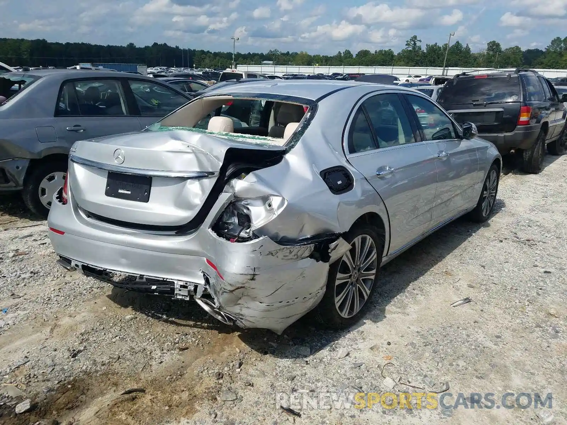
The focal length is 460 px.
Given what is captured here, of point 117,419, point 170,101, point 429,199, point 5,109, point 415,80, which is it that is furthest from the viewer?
point 415,80

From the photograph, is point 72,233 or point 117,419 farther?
point 72,233

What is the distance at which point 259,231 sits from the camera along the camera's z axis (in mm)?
2545

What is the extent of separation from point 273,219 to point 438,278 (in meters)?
2.44

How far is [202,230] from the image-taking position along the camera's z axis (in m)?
2.67

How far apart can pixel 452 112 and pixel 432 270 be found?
17.4 ft

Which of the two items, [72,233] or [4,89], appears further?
[4,89]

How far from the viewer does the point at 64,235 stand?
3.14m

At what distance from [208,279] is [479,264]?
125 inches

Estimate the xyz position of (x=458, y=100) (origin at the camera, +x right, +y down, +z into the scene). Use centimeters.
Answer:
(343, -220, 902)

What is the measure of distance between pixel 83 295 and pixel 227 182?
1.94 metres

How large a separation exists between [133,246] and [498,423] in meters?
2.35

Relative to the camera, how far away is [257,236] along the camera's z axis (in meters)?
2.54

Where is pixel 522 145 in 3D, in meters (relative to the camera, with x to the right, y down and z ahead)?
(4.45, -1.26, 8.56)

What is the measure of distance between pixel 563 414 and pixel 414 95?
297 centimetres

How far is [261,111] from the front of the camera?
4355mm

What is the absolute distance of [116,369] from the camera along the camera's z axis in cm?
290

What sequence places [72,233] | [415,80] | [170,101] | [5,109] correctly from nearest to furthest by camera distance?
[72,233] → [5,109] → [170,101] → [415,80]

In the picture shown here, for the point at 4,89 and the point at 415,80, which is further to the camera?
the point at 415,80

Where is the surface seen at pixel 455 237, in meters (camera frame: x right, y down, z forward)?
(2.07, 0.30, 5.51)

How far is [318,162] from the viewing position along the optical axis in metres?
3.03

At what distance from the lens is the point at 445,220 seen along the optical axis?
480 cm

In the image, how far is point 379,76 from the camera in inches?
752
